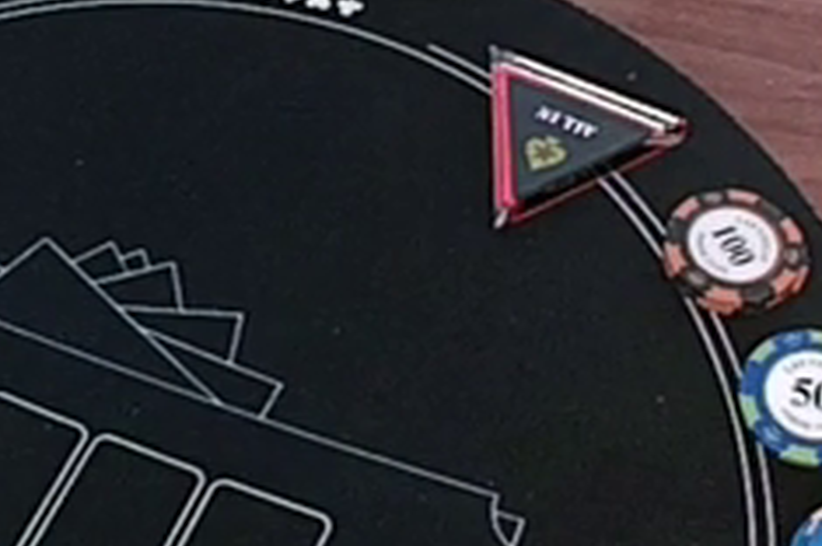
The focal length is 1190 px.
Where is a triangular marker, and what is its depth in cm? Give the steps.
Location: (564, 134)
Endpoints: (494, 138), (680, 138)
Size in pixels = 680 - 494 = 186 px
Physical size: about 5.8 cm
Distance from the camera = focal length * physical size / size in pixels = 1190 * 5.8 / 186 = 37.1 cm
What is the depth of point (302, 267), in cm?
33.9
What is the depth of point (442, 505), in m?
0.283
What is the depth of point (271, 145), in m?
0.375
